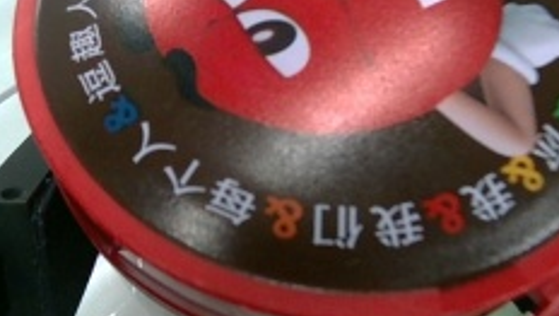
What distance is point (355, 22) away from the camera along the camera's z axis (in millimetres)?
64

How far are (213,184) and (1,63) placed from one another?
0.516 ft

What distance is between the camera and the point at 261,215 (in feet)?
0.175

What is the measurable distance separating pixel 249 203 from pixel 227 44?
0.020 metres

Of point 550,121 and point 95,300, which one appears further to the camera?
point 95,300

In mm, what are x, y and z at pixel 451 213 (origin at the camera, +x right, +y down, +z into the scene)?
(17, 6, 55)

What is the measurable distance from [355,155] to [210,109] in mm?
16

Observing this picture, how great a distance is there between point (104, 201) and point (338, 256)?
0.024m

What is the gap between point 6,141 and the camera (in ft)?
0.544

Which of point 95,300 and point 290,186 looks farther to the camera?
point 95,300

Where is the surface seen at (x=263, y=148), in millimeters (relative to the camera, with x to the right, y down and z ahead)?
(-2, -1, 56)

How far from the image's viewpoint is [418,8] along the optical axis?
6.6cm

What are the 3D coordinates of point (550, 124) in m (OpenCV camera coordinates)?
(0.030, -0.004, 0.061)

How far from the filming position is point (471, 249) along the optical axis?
5.4 centimetres

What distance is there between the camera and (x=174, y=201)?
5.3 centimetres

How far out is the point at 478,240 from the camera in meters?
0.055

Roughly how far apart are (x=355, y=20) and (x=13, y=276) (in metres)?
0.059

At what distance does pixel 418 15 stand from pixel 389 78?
0.034 feet

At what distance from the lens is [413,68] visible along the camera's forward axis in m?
0.062

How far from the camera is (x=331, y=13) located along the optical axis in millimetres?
64
